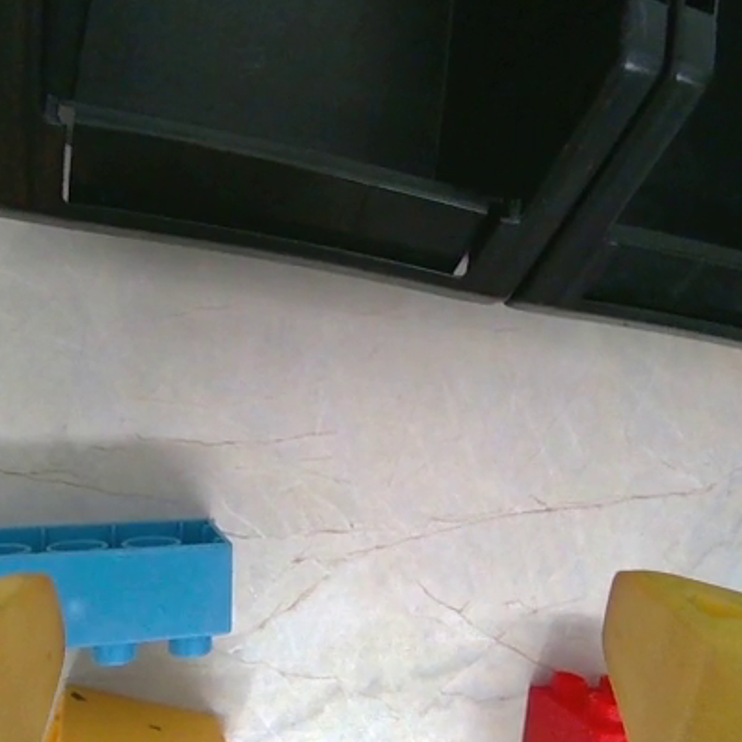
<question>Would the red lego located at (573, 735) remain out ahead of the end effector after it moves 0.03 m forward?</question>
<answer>Yes</answer>
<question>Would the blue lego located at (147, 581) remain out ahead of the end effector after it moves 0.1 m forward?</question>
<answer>No</answer>
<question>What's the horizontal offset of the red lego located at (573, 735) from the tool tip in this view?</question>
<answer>63 mm right</answer>
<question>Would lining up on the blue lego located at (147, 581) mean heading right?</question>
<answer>No</answer>
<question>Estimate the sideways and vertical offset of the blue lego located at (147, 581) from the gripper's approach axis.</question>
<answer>37 mm left; 38 mm down</answer>
